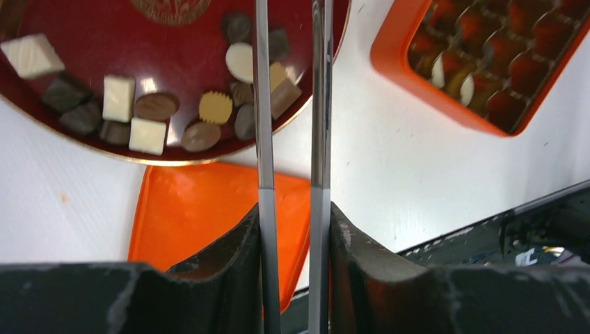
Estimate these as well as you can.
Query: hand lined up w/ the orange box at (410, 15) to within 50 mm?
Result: No
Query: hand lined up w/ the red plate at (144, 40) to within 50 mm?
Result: No
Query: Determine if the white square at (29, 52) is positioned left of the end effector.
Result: Yes
